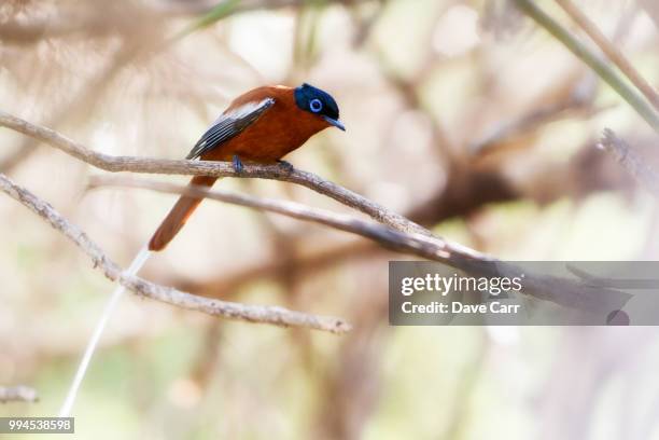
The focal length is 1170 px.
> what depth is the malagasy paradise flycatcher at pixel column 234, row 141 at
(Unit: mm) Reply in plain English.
Relative to the camera, the malagasy paradise flycatcher at pixel column 234, row 141 sits at a depth of 637mm.
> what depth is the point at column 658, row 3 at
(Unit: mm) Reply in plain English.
Relative to the camera, the point at column 658, row 3 sits at a depth of 608mm.
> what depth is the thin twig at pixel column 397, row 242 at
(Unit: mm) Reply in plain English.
Relative to the camera, the thin twig at pixel column 397, row 242 sits at a depth of 607mm.
